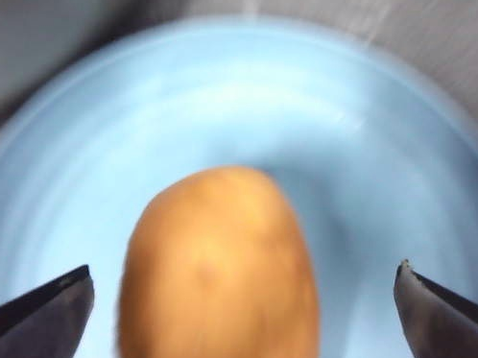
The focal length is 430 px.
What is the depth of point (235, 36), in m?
0.159
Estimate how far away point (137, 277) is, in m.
0.118
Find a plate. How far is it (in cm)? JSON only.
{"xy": [390, 178], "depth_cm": 16.4}
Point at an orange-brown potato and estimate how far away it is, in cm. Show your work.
Pixel: (220, 315)
Endpoints: (120, 295), (316, 295)
Apparent span = 316 - 120 = 196 px
True span: about 5.4 cm
Depth = focal length * true span / apparent span = 430 * 5.4 / 196 = 11.8 cm
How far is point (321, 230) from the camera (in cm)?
16.5
